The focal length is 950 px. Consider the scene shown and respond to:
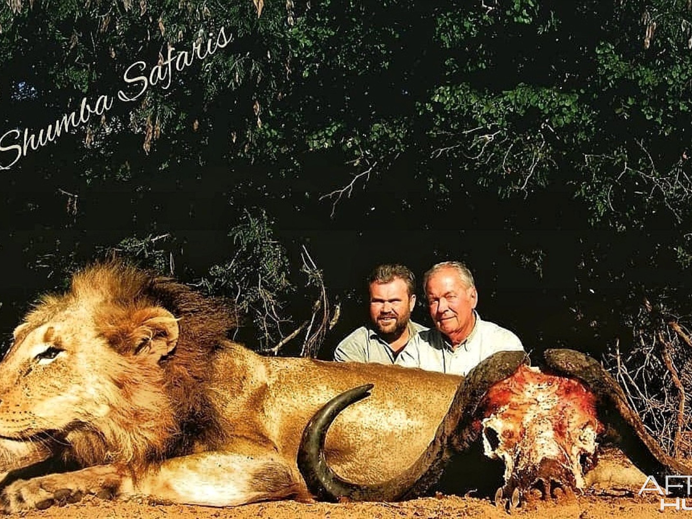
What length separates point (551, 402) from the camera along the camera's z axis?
413 centimetres

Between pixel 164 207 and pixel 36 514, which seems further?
pixel 164 207

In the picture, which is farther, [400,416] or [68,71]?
[68,71]

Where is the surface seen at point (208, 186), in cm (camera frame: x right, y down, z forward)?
(-141, -75, 985)

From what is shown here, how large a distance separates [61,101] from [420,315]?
4.28 m

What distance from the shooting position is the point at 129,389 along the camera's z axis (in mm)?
4832

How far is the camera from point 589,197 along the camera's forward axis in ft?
28.6

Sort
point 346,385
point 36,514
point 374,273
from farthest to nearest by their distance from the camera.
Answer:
point 374,273 → point 346,385 → point 36,514

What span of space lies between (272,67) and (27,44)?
2510mm

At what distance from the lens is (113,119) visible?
9693 millimetres

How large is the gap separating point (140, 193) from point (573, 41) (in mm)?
4555

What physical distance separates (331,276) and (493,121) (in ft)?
8.69

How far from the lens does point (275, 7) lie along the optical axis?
9286 mm

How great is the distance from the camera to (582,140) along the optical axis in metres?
8.49

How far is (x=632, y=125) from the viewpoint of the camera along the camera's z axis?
8527mm

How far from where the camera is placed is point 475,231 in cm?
956

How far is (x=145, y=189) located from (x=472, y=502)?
20.7ft

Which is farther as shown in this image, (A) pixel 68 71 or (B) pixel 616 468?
(A) pixel 68 71

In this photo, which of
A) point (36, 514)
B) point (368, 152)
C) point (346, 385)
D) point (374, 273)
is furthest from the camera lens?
point (368, 152)

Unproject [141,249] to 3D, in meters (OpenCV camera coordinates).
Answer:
(-2.07, -0.10, 9.73)

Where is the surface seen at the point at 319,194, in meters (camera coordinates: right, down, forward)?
(-0.27, -0.67, 9.74)

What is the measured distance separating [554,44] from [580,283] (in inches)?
97.2

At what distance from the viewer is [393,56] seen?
9.11 metres
